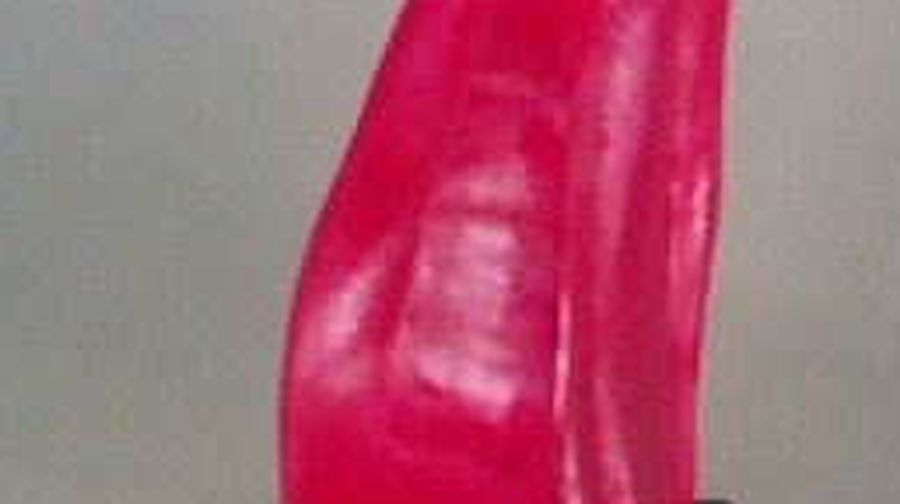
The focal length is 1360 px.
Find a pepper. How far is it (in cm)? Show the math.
Pixel: (499, 299)
Edges: (315, 232), (709, 265)
Size in pixels = √((709 - 315)² + (265 - 232)²) = 395 px
True size ≈ 3.6 cm
Depth = focal length × true size / size in pixels = 1360 × 3.6 / 395 = 12.4 cm
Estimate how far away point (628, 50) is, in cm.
11.3
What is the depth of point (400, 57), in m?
0.122
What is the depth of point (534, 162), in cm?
11.5
